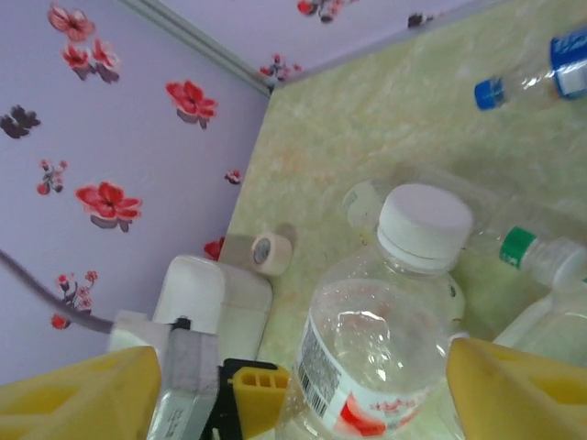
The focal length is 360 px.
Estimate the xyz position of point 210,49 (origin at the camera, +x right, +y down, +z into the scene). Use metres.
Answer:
(-0.182, -0.364, 0.756)

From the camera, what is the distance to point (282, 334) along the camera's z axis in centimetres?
53.3

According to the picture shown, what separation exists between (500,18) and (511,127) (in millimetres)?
154

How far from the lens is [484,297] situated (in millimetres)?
339

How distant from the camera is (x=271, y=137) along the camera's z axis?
2.442ft

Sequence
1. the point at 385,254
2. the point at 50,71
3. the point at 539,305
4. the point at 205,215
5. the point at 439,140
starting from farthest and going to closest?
the point at 205,215
the point at 50,71
the point at 439,140
the point at 539,305
the point at 385,254

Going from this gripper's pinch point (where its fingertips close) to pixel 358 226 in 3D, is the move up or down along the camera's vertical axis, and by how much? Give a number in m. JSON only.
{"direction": "up", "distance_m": 0.029}

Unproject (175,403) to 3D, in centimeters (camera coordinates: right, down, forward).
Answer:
(-5.4, 8.3, 16.0)

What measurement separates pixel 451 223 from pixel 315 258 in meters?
0.41

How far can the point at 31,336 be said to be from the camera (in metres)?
0.62

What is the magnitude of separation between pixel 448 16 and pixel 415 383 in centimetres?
51.6

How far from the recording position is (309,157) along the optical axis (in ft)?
2.04

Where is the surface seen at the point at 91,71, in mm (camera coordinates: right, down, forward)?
(-375, -274, 647)

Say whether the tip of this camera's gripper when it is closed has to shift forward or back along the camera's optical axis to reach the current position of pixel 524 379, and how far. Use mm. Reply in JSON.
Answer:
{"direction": "back", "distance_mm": 25}

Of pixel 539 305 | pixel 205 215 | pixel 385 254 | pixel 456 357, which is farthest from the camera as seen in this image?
pixel 205 215

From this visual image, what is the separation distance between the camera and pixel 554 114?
0.34 metres

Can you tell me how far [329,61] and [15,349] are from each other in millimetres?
763

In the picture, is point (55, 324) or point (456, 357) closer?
point (456, 357)

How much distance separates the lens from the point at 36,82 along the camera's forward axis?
60.0 centimetres

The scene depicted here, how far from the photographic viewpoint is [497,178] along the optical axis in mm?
365

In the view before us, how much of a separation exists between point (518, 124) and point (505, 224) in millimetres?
109

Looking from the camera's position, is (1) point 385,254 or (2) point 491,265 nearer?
(1) point 385,254

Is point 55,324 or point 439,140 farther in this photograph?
point 55,324

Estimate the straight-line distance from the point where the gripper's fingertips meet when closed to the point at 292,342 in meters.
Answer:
0.44

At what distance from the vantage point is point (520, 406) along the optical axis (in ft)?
0.21

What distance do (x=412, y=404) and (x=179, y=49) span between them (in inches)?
30.87

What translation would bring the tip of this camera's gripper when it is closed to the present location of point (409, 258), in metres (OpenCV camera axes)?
(0.042, -0.022, 0.045)
